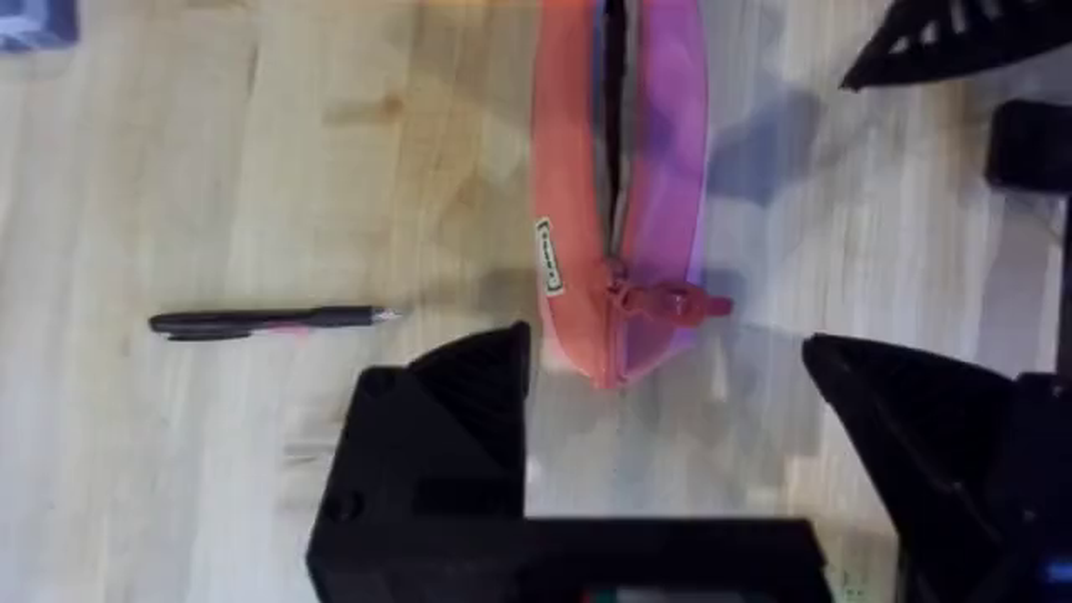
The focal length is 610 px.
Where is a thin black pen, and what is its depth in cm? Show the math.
Pixel: (270, 319)
Edges: (150, 328), (392, 318)
Size in pixels = √((392 - 150)² + (328 - 318)²) = 242 px
True size ≈ 13.6 cm
Distance from the camera = focal length × true size / size in pixels = 610 × 13.6 / 242 = 34.3 cm
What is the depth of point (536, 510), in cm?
33.0
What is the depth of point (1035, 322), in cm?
31.9
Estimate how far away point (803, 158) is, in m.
0.33
